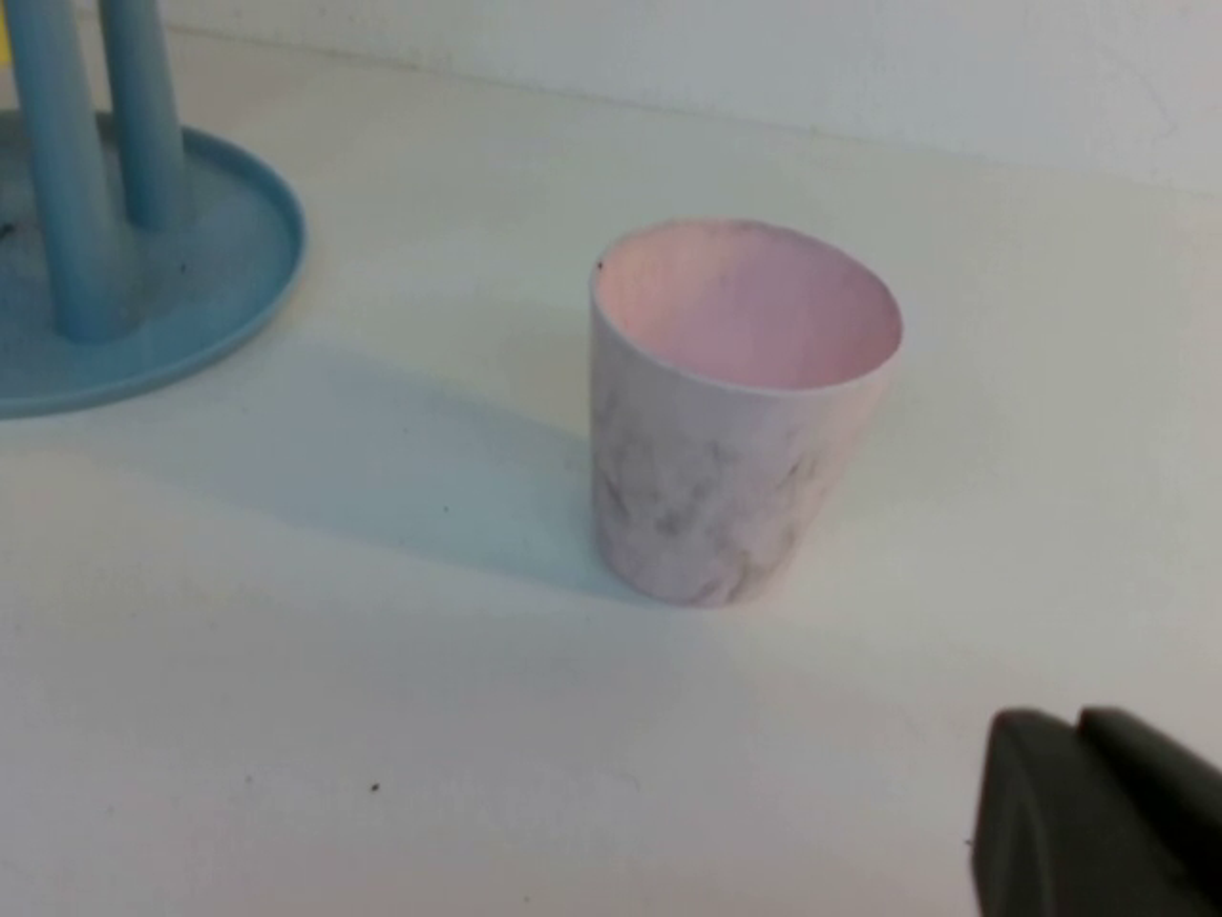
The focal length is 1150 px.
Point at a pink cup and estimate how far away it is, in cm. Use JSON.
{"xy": [736, 405], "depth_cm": 25.3}
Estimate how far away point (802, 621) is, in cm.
31.4
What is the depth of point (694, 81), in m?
0.56
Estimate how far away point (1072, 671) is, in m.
0.31
